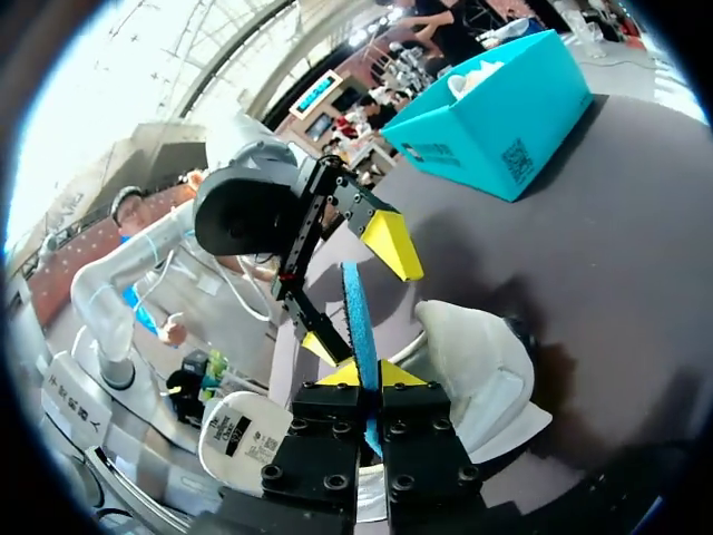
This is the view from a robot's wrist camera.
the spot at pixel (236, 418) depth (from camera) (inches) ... 4.8
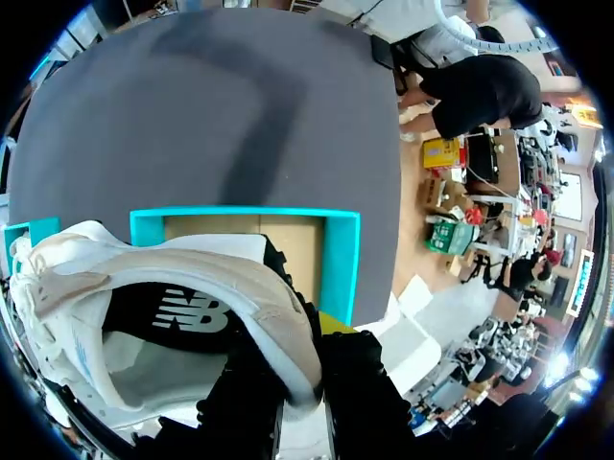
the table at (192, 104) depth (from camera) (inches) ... 13.0
